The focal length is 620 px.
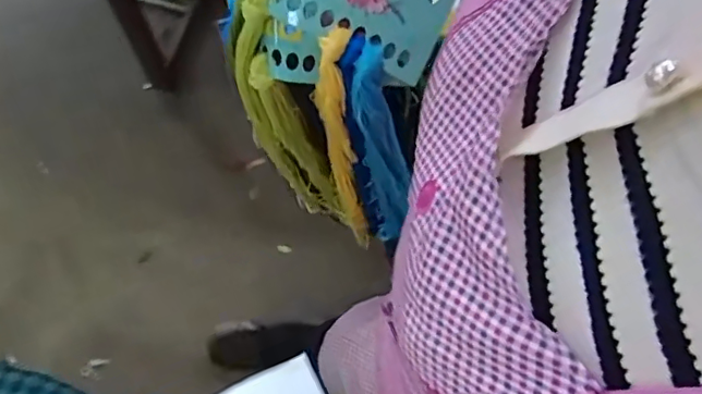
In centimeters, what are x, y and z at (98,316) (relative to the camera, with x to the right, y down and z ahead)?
(-54.3, 25.7, 134.0)

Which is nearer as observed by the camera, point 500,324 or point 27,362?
point 500,324

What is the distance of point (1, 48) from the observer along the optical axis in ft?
4.83

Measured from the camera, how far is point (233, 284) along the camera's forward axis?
1.39m

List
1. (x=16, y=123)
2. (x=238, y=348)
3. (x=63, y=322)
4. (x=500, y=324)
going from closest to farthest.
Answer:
1. (x=500, y=324)
2. (x=238, y=348)
3. (x=63, y=322)
4. (x=16, y=123)

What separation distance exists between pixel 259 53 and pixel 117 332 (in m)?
1.06

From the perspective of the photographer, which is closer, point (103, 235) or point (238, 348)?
point (238, 348)

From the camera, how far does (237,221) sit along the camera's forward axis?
1421mm

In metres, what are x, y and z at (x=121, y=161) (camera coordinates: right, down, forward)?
(-0.505, -0.078, 1.369)

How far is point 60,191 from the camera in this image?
1.35 metres

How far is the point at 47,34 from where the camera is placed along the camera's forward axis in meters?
1.51

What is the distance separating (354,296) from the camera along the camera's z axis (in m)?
1.42

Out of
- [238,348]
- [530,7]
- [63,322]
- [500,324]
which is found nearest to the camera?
[500,324]

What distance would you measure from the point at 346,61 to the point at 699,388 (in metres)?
0.33

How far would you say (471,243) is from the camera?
10.10 inches

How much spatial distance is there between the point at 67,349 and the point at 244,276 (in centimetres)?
39.5

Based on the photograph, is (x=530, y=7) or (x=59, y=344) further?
(x=59, y=344)

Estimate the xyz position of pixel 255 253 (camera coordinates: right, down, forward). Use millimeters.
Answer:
(-216, 127, 1412)

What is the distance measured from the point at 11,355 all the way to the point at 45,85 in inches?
26.66

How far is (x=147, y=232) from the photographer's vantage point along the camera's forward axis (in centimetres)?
138.3

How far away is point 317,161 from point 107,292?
0.91m

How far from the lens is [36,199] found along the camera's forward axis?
4.396 ft

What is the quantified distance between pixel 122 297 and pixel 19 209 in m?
0.29
